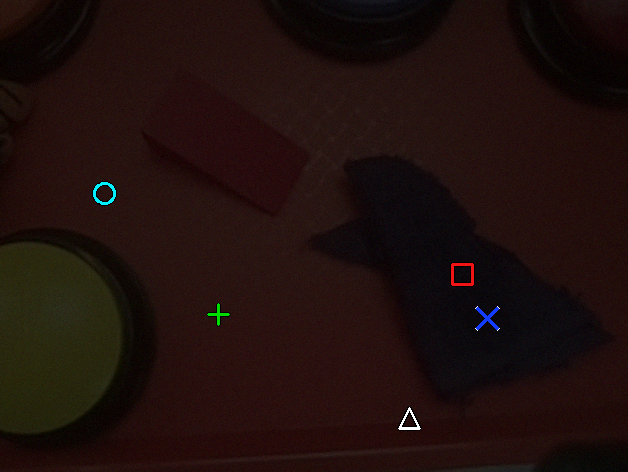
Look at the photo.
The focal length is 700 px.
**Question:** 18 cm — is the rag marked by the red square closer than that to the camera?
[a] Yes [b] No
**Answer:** b

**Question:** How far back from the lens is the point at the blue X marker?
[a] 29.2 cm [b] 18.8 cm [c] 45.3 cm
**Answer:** a

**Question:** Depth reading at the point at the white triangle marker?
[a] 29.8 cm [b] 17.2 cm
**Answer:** a

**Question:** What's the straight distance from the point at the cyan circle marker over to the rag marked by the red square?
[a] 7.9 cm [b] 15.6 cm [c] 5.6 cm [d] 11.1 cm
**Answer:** b

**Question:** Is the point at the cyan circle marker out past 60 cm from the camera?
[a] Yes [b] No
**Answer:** b

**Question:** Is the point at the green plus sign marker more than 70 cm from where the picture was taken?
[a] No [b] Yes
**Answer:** a

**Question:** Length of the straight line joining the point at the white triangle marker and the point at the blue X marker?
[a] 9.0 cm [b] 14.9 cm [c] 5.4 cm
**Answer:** c

